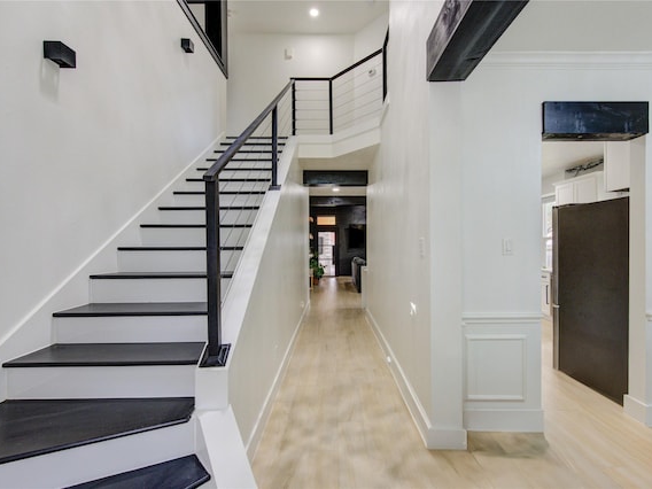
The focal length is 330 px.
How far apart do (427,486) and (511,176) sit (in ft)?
6.78

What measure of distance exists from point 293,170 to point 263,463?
10.7 feet

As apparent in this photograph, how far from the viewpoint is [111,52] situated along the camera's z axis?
2488mm

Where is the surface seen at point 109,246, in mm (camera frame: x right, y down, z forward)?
(-1519, 13, 2380)

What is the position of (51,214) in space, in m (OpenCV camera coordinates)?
(-1.51, -0.17, 1.88)

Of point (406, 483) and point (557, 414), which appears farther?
point (557, 414)

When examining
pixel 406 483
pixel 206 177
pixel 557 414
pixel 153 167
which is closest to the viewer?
pixel 206 177

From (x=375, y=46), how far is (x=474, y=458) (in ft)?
23.4

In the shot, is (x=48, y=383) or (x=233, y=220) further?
(x=233, y=220)

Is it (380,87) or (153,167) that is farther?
(380,87)

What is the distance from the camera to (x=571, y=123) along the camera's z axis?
93.1 inches

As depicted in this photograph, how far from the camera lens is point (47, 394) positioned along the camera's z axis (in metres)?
1.55

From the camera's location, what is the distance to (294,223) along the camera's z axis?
14.7ft

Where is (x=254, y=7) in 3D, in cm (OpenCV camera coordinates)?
(-135, -447, 630)

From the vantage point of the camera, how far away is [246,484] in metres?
1.17

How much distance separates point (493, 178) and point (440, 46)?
3.39ft

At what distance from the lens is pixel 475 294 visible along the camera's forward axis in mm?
2378

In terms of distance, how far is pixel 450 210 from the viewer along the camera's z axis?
6.88 ft

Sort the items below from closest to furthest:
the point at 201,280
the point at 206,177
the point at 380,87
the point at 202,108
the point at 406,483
the point at 206,177
the point at 406,483
the point at 201,280
the point at 202,108
the point at 380,87

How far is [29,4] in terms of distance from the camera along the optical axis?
5.81ft

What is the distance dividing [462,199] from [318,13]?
19.7 feet

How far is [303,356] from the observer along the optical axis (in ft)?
12.5

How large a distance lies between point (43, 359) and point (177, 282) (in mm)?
729
